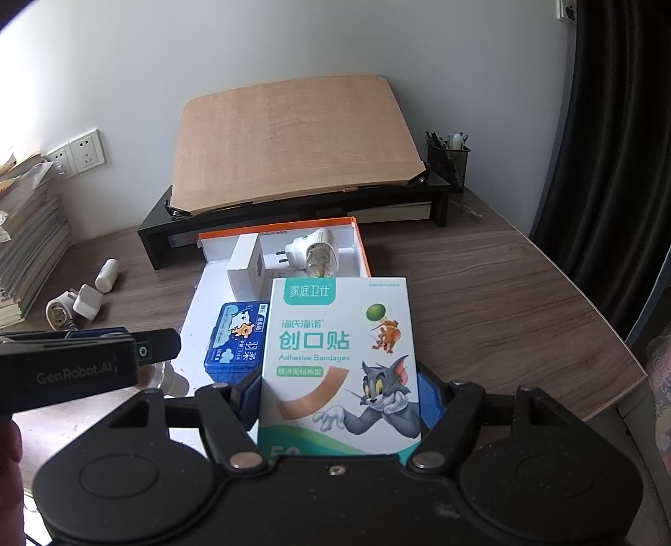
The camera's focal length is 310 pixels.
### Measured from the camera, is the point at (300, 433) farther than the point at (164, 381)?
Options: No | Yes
No

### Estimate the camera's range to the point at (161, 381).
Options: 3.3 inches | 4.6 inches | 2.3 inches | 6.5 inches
6.5 inches

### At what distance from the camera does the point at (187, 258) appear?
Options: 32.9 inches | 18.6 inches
18.6 inches

